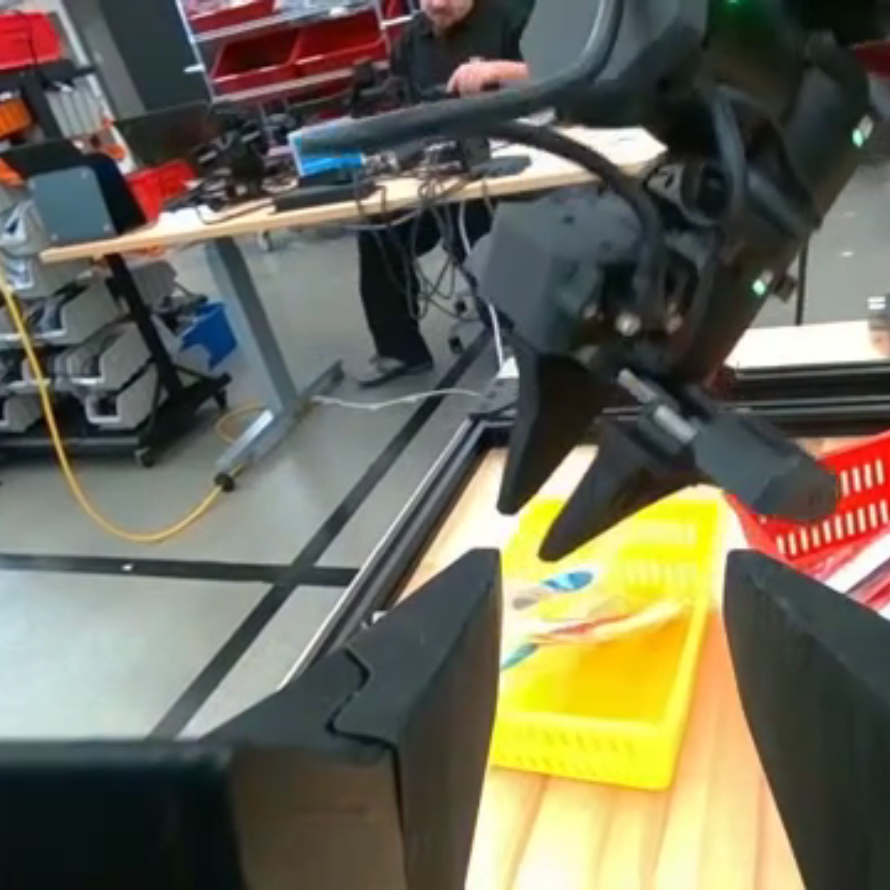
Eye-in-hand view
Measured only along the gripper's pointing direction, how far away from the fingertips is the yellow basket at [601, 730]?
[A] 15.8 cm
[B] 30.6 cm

A

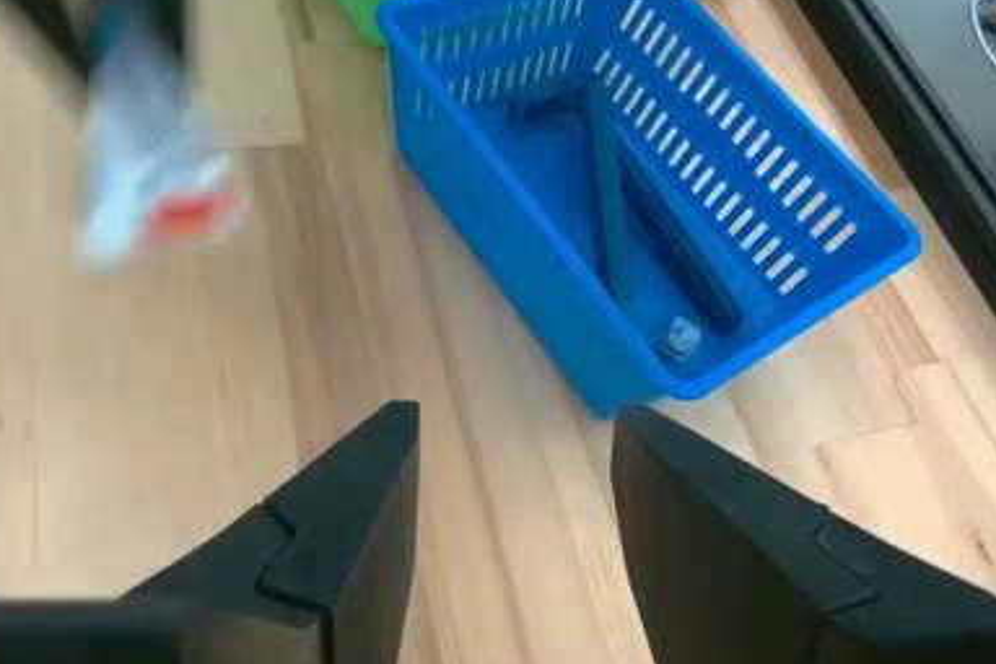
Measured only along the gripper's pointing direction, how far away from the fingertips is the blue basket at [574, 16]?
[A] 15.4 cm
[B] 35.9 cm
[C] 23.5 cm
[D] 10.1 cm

C

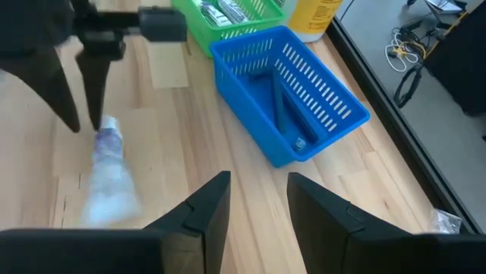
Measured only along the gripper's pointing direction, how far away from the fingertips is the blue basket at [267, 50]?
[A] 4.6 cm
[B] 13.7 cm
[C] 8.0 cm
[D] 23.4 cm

D

